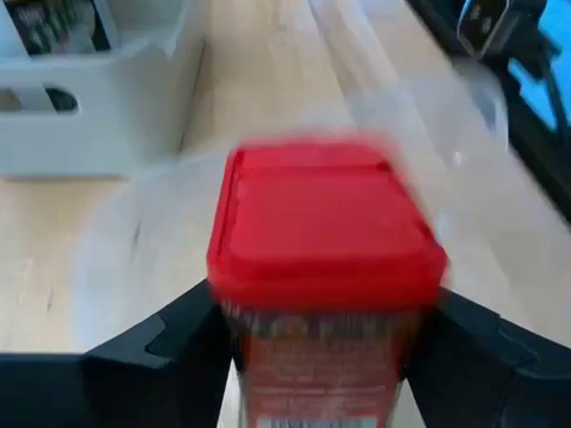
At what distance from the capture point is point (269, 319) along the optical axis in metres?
0.072

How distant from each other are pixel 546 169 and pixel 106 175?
0.262m

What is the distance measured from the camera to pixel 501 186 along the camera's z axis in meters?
0.232

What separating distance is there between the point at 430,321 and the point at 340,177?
3.6cm

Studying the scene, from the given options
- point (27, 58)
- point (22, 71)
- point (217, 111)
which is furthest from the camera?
point (217, 111)

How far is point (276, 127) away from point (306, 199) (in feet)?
0.614

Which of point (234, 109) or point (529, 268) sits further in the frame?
point (234, 109)

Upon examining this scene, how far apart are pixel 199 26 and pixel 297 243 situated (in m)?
0.272

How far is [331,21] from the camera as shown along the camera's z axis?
0.356 m

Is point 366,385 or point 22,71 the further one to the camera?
point 22,71

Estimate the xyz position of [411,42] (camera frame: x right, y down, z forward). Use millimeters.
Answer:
(107, -147, 335)

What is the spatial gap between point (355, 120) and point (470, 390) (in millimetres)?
222

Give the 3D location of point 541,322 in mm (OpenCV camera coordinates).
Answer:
(117, 50, 180)

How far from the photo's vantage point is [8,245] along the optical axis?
19.9cm

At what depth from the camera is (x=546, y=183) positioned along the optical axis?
0.762 feet

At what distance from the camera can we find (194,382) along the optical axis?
2.66 inches

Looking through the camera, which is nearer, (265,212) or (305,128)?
(265,212)

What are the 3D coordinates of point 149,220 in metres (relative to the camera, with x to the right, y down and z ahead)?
(-0.076, 0.004, 0.211)

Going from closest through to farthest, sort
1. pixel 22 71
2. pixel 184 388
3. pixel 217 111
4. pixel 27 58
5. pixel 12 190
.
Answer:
pixel 184 388 < pixel 22 71 < pixel 27 58 < pixel 12 190 < pixel 217 111

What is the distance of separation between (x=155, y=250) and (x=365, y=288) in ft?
0.505

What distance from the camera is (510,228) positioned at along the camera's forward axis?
0.213 metres

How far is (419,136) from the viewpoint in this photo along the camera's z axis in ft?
0.848

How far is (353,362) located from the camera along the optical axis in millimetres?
78
